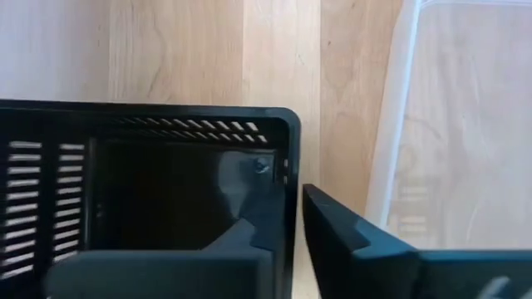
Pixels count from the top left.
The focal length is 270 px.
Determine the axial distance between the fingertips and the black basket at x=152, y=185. About 5.4 centimeters.
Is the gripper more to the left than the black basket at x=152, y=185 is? No
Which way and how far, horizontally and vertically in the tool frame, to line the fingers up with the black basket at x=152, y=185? Left 8.3 centimeters, down 2.2 centimeters.
